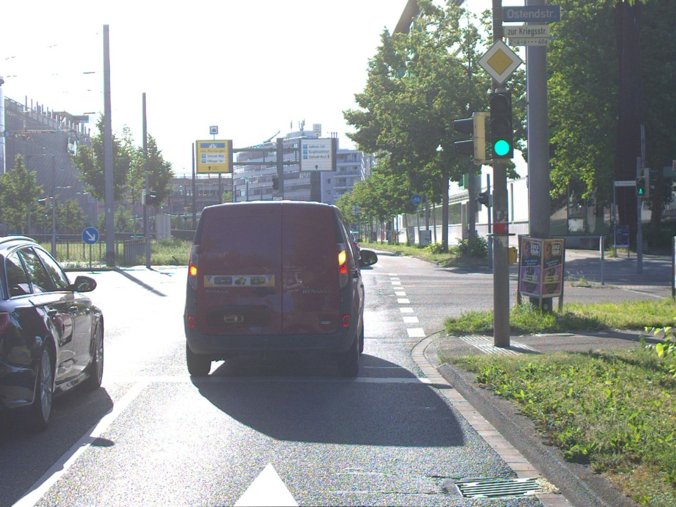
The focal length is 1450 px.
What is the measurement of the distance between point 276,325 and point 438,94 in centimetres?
4511

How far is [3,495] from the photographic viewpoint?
8.23 metres

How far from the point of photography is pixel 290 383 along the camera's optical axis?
14280 mm

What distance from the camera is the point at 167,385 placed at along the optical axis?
1406cm

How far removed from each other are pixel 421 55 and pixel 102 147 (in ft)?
52.1

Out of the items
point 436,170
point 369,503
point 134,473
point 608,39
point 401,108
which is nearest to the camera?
point 369,503

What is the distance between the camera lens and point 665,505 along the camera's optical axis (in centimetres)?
699

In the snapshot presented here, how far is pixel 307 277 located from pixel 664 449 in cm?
579

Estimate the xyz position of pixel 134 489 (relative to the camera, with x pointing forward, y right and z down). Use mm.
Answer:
(8416, -1187, 1368)

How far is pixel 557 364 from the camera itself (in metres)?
14.2

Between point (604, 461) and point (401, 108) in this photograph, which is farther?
point (401, 108)

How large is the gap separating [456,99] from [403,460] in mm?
46332

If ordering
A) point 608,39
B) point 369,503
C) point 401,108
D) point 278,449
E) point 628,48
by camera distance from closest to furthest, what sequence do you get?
point 369,503 → point 278,449 → point 401,108 → point 628,48 → point 608,39

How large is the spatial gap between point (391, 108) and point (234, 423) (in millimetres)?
46243

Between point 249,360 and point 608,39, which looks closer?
point 249,360

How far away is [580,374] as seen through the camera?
13.3 m

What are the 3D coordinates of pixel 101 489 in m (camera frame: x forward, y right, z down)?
(8.32, -1.36, 1.35)

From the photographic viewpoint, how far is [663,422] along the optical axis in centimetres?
977

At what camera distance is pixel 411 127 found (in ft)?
192

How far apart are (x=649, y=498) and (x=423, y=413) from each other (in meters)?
5.04

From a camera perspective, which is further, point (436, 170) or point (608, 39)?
point (436, 170)

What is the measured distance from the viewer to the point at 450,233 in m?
78.9

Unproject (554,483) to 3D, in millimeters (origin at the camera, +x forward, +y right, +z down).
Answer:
(8853, 1318, 1392)
